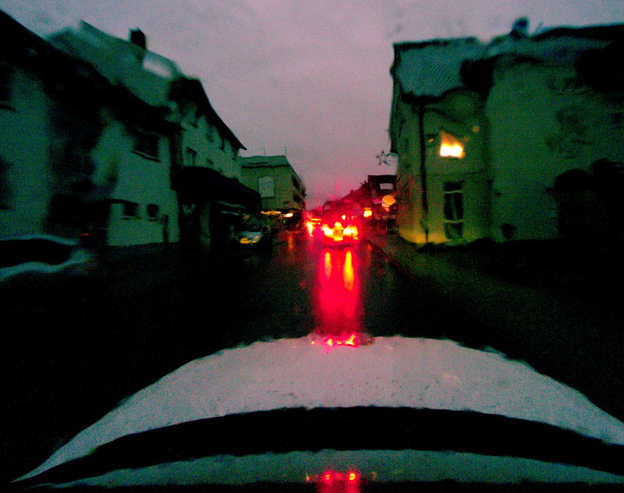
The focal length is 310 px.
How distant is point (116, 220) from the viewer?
1400 centimetres

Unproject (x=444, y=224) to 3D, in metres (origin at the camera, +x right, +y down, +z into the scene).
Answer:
(6.04, -0.95, 13.32)

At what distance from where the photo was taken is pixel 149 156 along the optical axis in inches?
640

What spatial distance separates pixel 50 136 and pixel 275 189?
4407cm

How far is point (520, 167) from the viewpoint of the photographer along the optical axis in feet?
39.0

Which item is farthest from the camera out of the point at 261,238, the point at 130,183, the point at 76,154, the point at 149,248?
the point at 261,238

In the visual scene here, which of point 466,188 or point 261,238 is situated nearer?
point 466,188

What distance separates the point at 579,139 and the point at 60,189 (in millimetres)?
20527

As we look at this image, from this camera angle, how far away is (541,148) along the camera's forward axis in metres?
11.7

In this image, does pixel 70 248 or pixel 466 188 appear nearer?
pixel 70 248

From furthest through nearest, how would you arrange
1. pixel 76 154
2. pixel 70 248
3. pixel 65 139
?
pixel 76 154 → pixel 65 139 → pixel 70 248

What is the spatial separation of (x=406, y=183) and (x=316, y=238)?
5.88 metres

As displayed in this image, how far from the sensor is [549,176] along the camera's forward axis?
11810 mm

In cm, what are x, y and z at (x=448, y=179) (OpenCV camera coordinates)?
(617, -297, 1307)

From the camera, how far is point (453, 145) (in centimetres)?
1309

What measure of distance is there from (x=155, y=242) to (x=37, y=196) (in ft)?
20.3

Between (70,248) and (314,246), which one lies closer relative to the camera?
(70,248)

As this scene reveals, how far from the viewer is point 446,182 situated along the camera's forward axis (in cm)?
1327

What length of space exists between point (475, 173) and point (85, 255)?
537 inches

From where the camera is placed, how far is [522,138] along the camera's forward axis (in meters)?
11.8

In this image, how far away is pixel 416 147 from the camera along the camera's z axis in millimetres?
13241

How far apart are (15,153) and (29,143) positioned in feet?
1.82

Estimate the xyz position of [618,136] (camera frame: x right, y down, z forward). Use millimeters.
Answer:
(13142, -4615, 11434)
